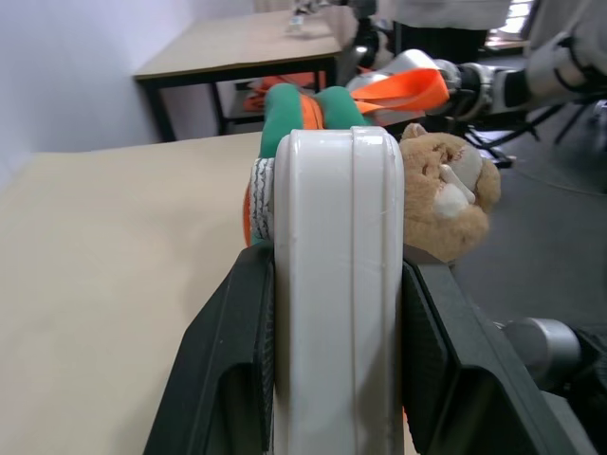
What is the distance between the camera and the spot at pixel <285, 237>?
(A) 3.0 inches
(B) 1.5 inches
(C) 11.7 inches
(D) 5.9 inches
(A) 3.0 inches
How far does the spot at pixel <235, 374> lie from the point of view of this shot?
(A) 2.3 inches
(B) 3.9 inches
(A) 2.3 inches
Distance of the spot at pixel <390, 399> from the lens?
(A) 1.4 inches
(B) 2.9 inches
(C) 0.3 inches
(D) 0.7 inches
(B) 2.9 inches
What's the camera's distance to the spot at pixel <301, 166>?
(A) 1.6 inches
(B) 3.0 inches
(B) 3.0 inches
Does the spot at pixel <333, 248> fall at a range of less than 7 inches from the camera?
(A) No
(B) Yes
(B) Yes
Tell me how much more distant the spot at pixel <495, 73> is than the spot at pixel <280, 441>.
(A) 32.3 inches
(B) 19.8 inches
(C) 7.5 inches
(D) 12.2 inches
(D) 12.2 inches
How far is the spot at pixel <235, 374> away from the spot at pixel <390, 399>?
(A) 1.3 inches
(B) 0.7 inches
(C) 0.4 inches
(A) 1.3 inches
